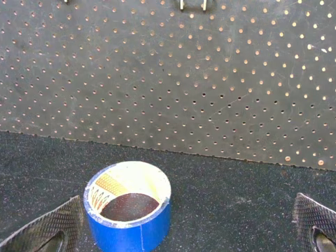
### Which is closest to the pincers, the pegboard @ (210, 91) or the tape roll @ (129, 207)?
the tape roll

